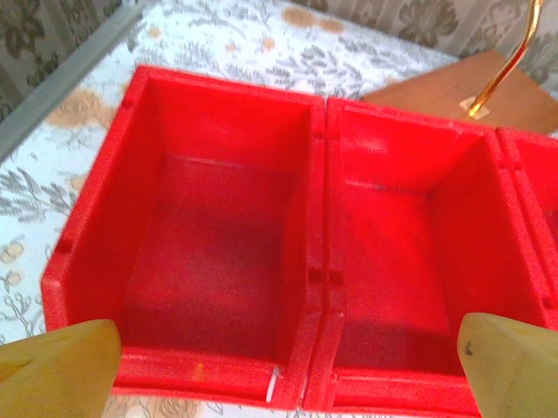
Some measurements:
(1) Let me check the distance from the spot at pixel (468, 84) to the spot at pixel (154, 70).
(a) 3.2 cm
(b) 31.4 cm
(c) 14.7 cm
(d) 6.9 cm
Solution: b
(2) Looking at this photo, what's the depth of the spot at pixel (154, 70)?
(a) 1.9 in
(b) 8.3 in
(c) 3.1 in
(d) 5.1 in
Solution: b
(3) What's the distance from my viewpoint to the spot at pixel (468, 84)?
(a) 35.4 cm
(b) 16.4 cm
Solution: a
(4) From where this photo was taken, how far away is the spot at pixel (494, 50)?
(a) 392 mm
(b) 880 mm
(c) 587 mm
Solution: a
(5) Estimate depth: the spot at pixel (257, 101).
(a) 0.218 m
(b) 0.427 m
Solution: a
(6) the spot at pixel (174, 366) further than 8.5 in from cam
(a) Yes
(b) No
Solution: b
